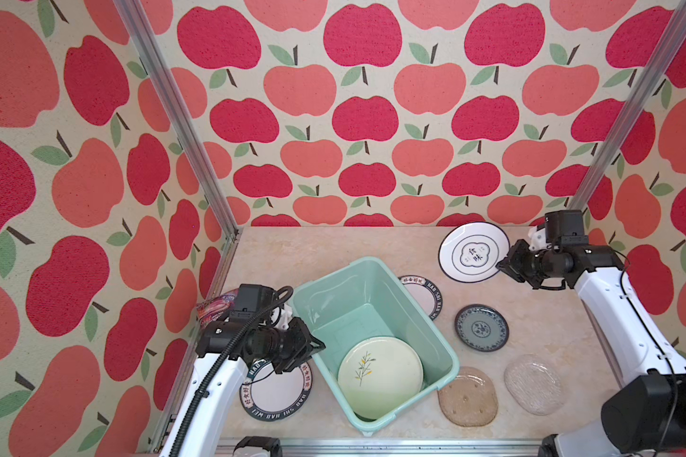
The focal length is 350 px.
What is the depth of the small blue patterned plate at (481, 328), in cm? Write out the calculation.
Actual size ≈ 14.3 cm
Opposite edges: (481, 304), (481, 352)
Size in the image = 352 - 304 = 48 px
Depth = focal length × actual size / size in the image = 350 × 14.3 / 48 = 104.3 cm
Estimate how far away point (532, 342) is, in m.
0.97
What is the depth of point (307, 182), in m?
1.13
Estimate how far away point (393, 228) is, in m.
1.25
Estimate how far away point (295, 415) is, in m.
0.83
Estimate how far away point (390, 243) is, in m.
1.21
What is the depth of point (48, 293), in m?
0.57
